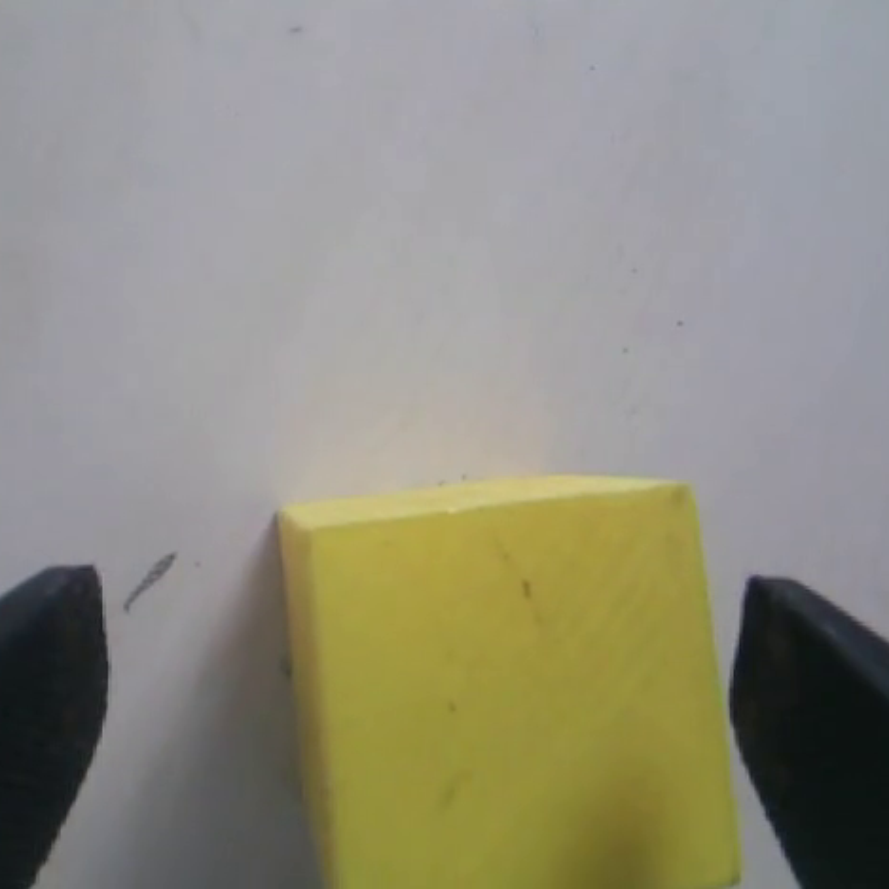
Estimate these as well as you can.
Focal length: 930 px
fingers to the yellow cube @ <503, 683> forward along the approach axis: 0.6 centimetres
